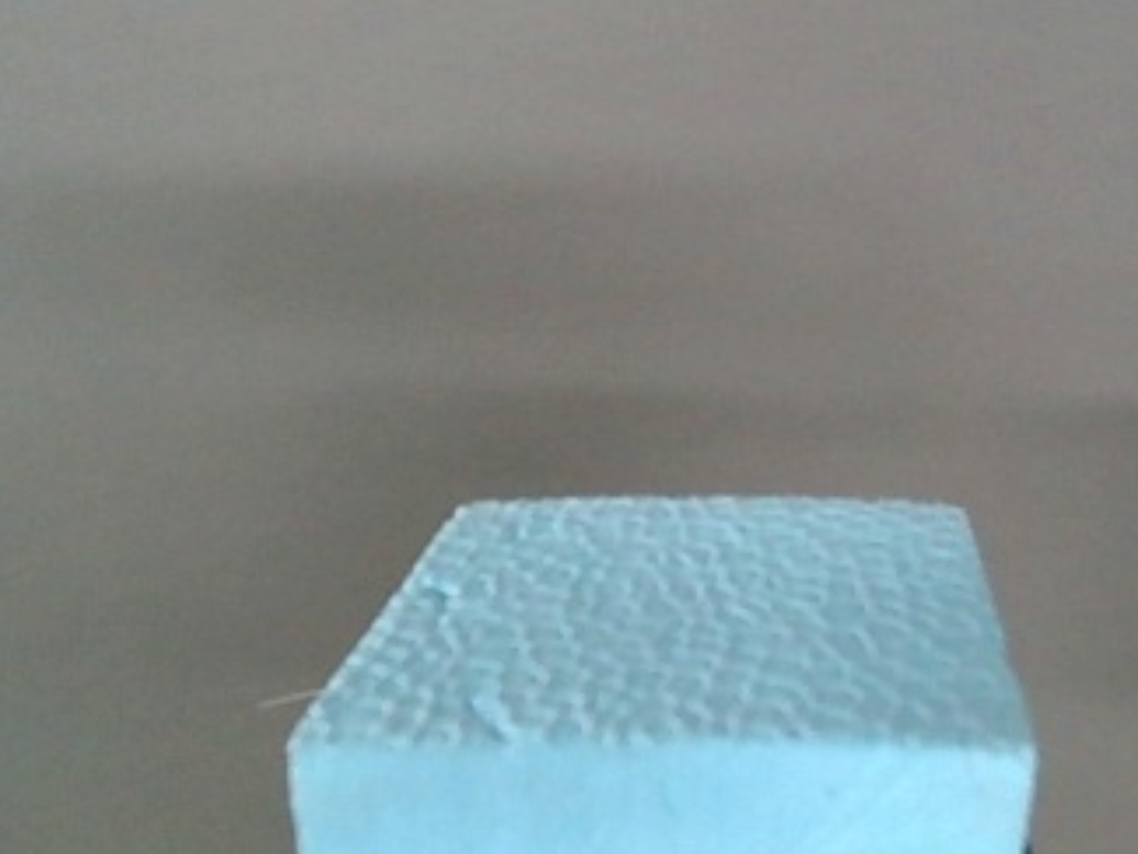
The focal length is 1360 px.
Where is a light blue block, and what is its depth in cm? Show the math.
Position in the image: (733, 719)
Edge pixels: (306, 717), (1027, 727)
Apparent size = √((1027 - 306)² + (727 - 717)²) = 721 px
Physical size ≈ 5.8 cm
Distance = focal length × physical size / apparent size = 1360 × 5.8 / 721 = 10.9 cm
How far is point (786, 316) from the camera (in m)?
0.28
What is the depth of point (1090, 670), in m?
0.30
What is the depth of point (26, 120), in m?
0.30
